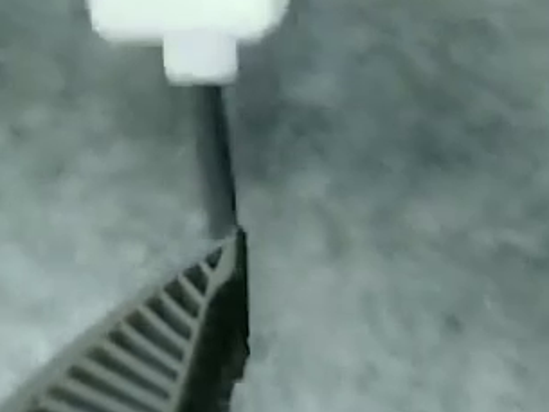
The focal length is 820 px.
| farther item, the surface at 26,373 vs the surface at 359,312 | The surface at 26,373 |
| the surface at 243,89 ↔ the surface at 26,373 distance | 82 mm |
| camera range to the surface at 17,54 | 141 mm |
